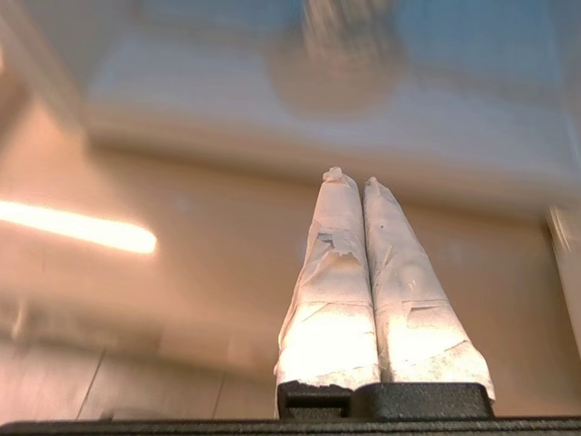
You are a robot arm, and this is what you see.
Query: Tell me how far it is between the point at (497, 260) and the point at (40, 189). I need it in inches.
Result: 11.8 inches.
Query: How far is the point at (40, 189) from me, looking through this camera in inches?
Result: 10.5 inches.
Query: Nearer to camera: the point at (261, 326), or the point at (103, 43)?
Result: The point at (261, 326).
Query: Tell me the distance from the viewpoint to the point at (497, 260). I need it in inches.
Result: 9.6 inches.
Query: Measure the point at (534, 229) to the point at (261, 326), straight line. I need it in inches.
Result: 7.5 inches.
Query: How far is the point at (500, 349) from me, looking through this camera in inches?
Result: 8.9 inches.
